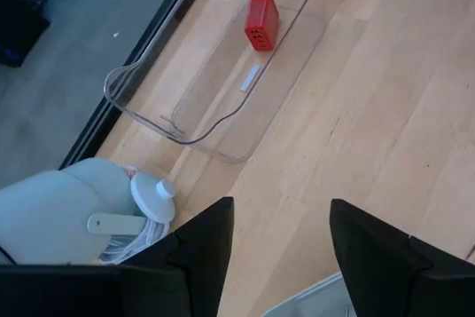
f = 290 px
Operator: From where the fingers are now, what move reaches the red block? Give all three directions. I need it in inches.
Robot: Left 0.0 inches, up 3.8 inches, forward 11.5 inches
